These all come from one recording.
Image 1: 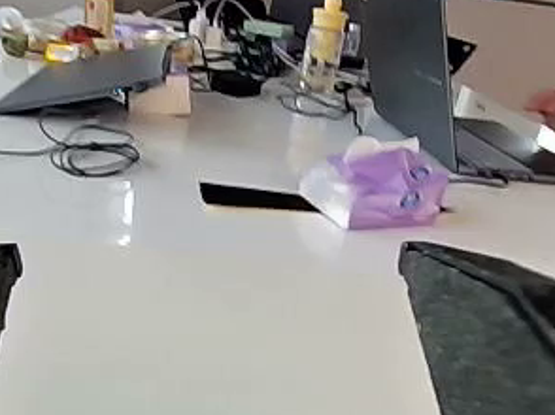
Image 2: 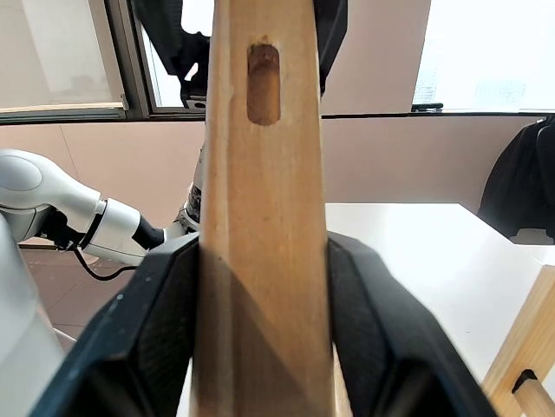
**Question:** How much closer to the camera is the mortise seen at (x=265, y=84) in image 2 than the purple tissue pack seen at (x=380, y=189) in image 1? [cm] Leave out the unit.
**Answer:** 47.6

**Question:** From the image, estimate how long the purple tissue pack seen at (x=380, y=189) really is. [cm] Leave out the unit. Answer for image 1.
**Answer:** 15.2

